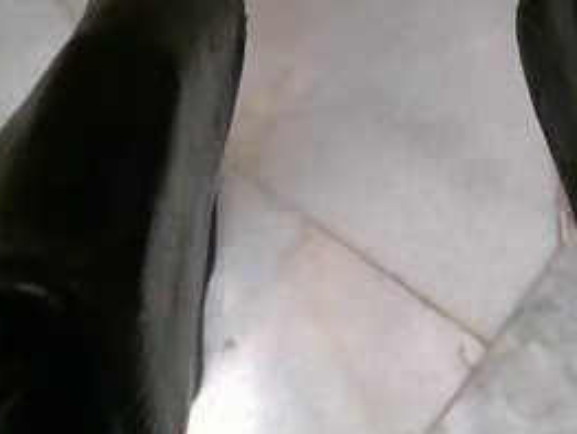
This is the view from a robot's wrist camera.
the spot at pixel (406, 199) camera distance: 650 mm.
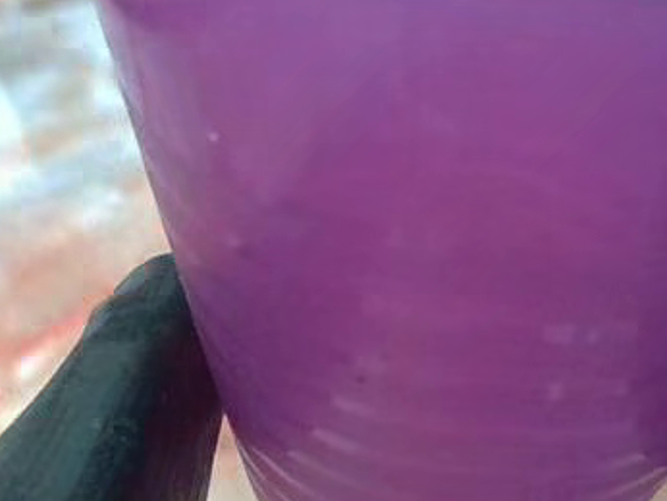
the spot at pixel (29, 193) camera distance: 285 mm.
